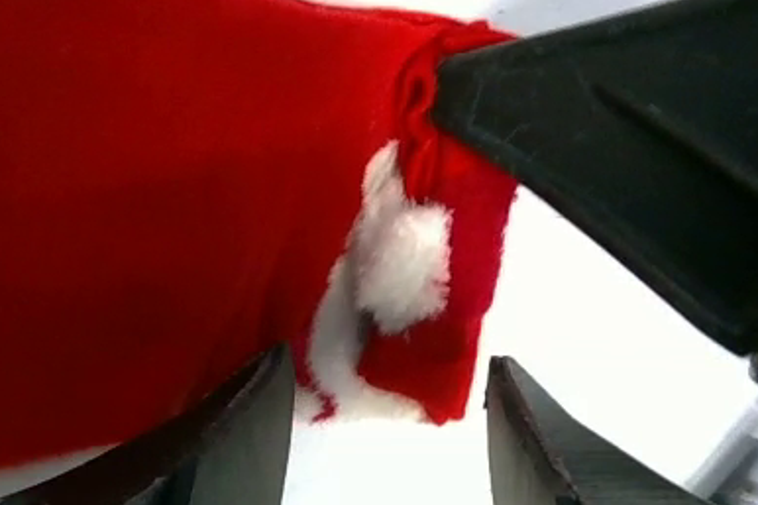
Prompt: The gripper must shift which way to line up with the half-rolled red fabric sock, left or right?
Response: Left

